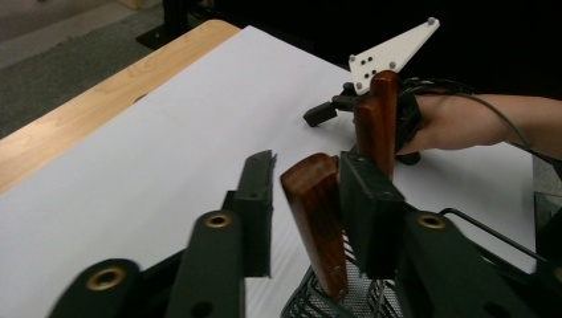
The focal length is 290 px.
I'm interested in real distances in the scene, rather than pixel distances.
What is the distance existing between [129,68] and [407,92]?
1.269 feet

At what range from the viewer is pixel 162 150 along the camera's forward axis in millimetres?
324

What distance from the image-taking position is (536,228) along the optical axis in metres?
0.352

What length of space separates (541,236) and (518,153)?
135 millimetres

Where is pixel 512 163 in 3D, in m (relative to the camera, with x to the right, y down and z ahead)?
(0.333, 0.008, 0.407)

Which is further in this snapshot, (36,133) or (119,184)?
(36,133)

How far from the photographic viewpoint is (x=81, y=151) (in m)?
0.306

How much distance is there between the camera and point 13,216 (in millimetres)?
255

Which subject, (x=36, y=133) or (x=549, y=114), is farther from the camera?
(x=36, y=133)

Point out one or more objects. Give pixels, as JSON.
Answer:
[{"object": "basket", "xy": [312, 300]}]

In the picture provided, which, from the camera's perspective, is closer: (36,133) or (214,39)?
(36,133)

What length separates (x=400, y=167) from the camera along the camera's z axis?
36.7 cm

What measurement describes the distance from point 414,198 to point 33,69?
1.632 meters

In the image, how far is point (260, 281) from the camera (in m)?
0.260

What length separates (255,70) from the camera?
440 millimetres

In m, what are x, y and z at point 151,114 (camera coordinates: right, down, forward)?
(-0.158, -0.054, 0.353)

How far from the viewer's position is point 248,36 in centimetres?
49.4

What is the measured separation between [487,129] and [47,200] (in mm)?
428
